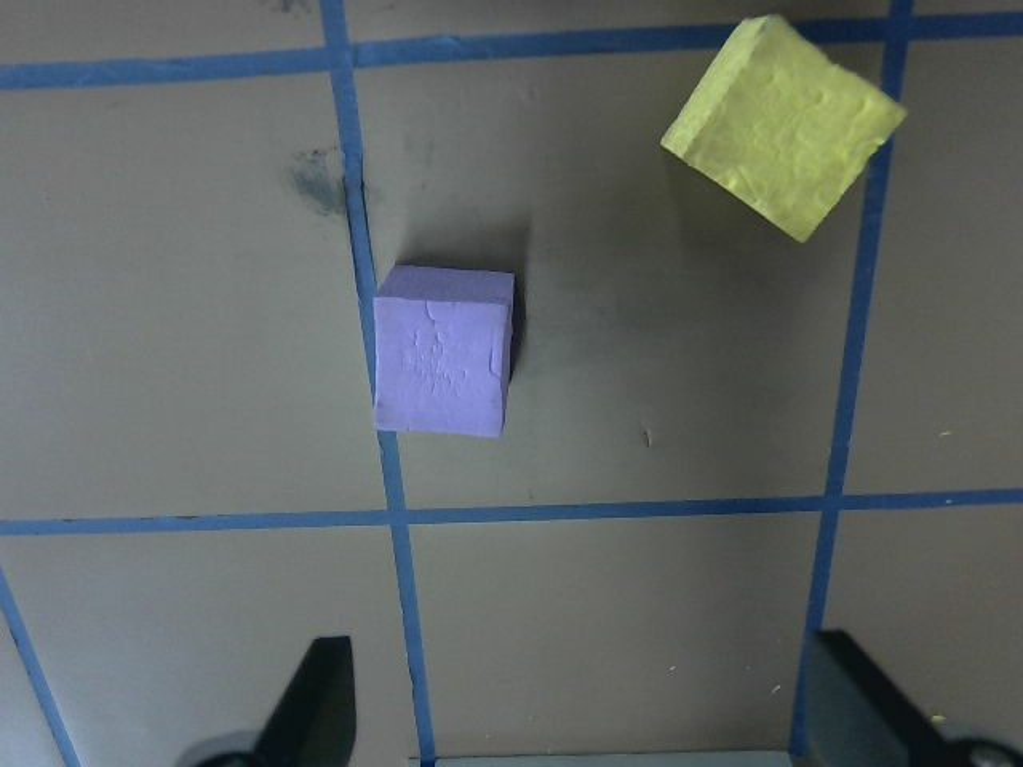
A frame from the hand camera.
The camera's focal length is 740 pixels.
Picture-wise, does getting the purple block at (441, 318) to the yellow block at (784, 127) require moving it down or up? up
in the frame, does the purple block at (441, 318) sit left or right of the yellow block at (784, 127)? left
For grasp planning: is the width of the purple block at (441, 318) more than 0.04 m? yes
